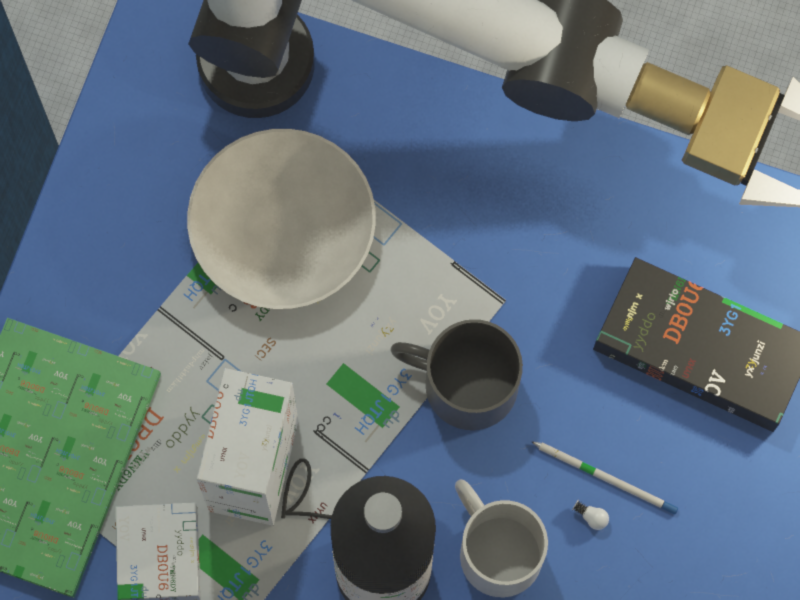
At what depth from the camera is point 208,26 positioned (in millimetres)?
2227

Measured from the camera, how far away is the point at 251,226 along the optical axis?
7.723 ft

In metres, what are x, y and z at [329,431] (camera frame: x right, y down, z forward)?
(-0.066, 0.123, 2.307)

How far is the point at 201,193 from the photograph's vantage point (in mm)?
2331

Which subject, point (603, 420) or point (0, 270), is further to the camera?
point (0, 270)

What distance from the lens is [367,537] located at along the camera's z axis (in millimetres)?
2004

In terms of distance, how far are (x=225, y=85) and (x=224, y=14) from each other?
16.8 cm

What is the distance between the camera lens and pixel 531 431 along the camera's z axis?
231.1cm

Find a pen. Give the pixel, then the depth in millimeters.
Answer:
[606, 477], 2292 millimeters

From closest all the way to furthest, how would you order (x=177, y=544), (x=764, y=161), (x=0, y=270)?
1. (x=177, y=544)
2. (x=0, y=270)
3. (x=764, y=161)

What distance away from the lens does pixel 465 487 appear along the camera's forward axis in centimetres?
223.0

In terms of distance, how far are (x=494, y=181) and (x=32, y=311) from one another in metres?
0.458

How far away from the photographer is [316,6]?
11.196 ft

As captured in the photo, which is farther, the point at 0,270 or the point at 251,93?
the point at 0,270

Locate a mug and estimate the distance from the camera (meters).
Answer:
[468,373], 2.318 meters

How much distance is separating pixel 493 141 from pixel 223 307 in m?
0.307

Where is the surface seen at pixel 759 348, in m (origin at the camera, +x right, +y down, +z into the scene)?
(0.334, 0.045, 2.294)

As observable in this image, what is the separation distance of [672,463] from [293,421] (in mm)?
358

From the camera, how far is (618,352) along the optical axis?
2.299 m
